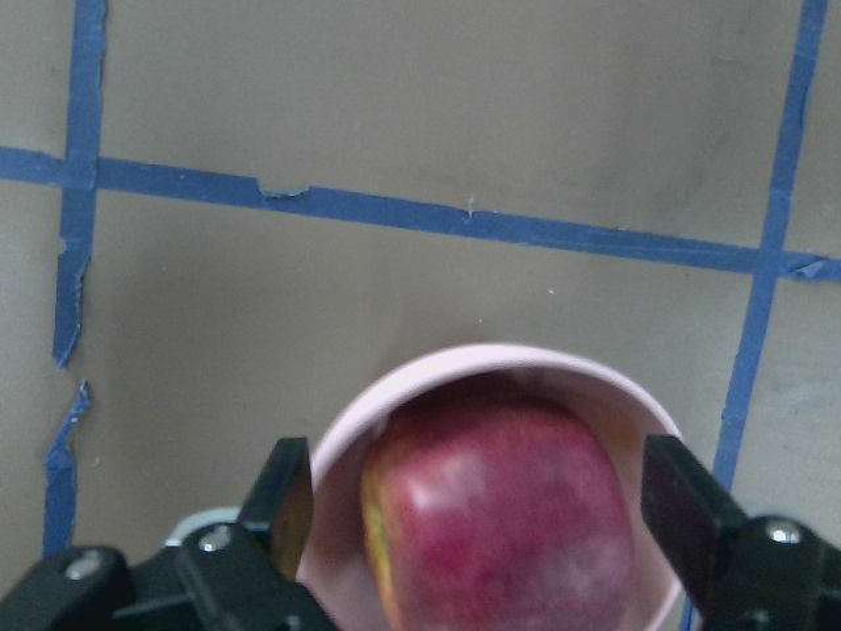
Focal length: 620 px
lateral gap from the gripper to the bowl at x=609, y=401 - 4.9 centimeters to the right.
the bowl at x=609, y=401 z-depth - 21.2 centimeters.
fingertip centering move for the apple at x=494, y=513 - 0.5 centimeters to the right, then 1.3 centimeters down.
